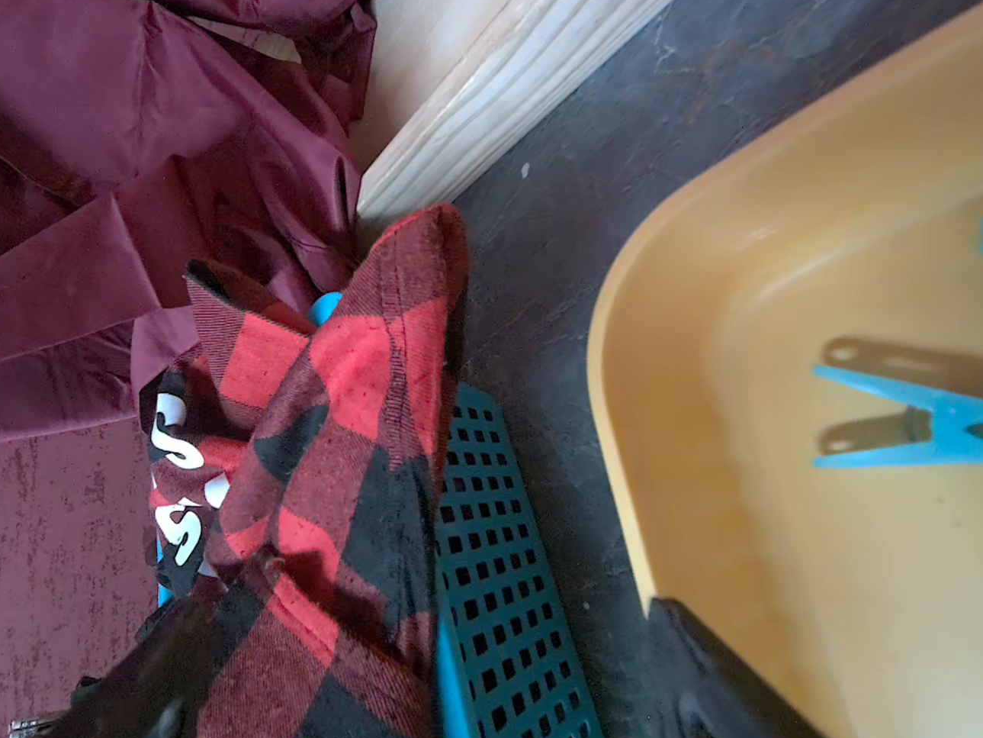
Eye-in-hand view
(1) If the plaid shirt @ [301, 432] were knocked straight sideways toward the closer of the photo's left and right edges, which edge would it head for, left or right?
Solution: left
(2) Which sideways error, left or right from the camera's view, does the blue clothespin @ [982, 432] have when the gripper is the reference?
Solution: right
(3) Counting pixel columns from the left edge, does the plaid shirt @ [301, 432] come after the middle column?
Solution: no
